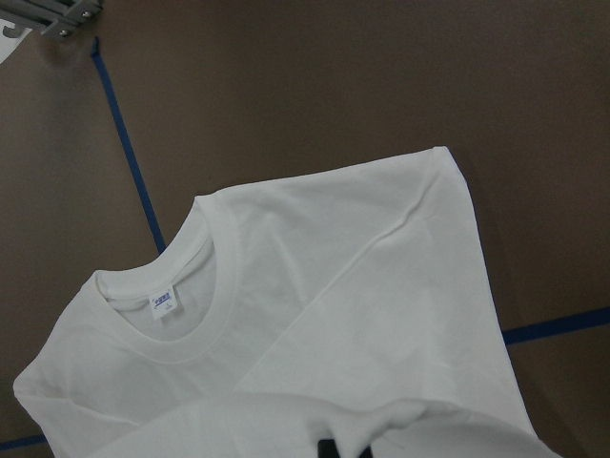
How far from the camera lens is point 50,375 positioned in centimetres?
48.1

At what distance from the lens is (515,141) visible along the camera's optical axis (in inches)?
11.15

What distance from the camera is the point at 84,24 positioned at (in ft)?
1.373

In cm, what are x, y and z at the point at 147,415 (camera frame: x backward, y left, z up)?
(-42.6, 15.4, -18.2)

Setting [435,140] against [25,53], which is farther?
[25,53]

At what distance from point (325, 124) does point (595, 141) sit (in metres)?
0.176

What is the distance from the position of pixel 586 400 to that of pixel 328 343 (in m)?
0.174

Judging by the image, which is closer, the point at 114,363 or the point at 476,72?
the point at 476,72

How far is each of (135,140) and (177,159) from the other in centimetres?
5.1

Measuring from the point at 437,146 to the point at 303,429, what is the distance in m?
0.202

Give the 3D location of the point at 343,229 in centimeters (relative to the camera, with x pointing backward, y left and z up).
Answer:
(-33.2, -2.8, -0.1)

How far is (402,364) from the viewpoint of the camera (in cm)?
32.0

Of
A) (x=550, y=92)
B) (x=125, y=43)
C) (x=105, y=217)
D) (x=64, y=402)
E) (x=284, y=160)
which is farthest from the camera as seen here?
(x=64, y=402)

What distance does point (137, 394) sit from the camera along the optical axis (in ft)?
1.406

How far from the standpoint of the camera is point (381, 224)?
31.9 centimetres

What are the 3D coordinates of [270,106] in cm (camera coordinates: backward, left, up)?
(-35.0, 2.9, 9.6)

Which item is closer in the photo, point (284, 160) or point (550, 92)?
point (550, 92)

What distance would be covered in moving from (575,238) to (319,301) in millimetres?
179

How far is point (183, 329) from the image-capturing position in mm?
402

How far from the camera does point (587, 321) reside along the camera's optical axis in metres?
0.275

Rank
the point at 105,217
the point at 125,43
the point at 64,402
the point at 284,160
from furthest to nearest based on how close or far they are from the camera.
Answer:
the point at 64,402 → the point at 105,217 → the point at 125,43 → the point at 284,160

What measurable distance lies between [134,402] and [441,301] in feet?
1.030

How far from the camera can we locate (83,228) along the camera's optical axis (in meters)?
0.443
